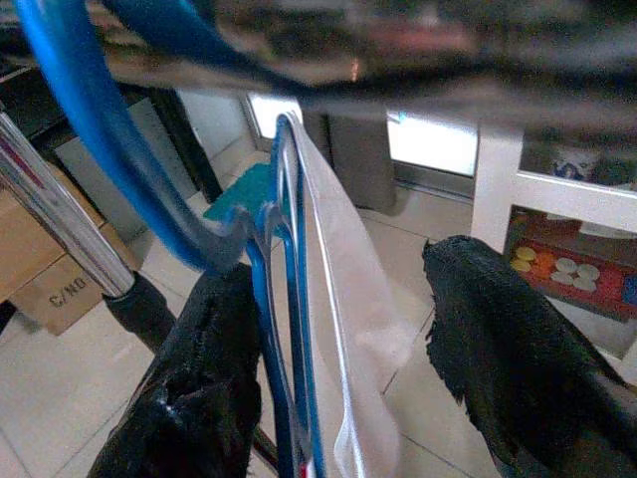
Q1. Out of the point at (538, 200) and the point at (448, 430), which one is the farther away?
A1. The point at (448, 430).

Q2. Give me the range from the camera to the point at (188, 406). I need it in centimeters.
A2. 6.0cm.

Q3. Which is farther from the spot the photo was taken from, the point at (592, 236) or the point at (92, 96)?
A3. The point at (592, 236).

